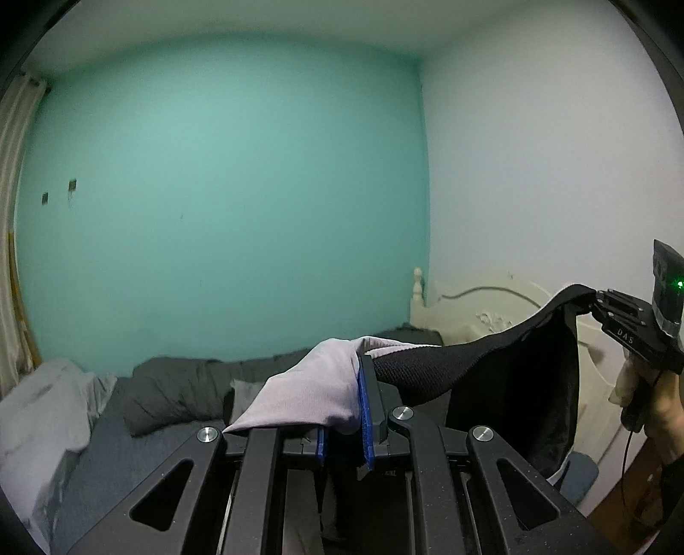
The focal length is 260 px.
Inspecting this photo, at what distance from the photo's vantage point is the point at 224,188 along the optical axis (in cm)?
118.9

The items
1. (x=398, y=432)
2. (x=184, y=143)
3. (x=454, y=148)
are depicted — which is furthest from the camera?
(x=454, y=148)

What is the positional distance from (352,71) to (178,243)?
1.511 meters

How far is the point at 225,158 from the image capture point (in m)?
1.150

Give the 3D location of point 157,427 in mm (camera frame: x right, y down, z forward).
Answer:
(-849, 615, 875)

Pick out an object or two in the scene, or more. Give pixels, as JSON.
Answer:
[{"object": "black garment", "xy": [513, 384]}]

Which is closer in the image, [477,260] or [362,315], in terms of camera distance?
[477,260]

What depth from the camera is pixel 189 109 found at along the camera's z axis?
0.990 m

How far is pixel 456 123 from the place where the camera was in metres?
1.287

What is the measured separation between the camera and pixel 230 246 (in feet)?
4.168

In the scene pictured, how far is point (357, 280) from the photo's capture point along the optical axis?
158.0cm

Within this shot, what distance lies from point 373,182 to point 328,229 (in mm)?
416

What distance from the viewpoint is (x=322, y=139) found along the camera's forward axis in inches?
52.14

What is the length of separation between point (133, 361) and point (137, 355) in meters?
0.058

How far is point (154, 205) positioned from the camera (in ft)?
3.465

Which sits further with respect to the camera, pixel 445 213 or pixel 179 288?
pixel 445 213

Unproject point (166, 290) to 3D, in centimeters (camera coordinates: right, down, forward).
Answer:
(-94.0, -1.9, 117.8)

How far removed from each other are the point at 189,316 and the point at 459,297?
4.888 feet
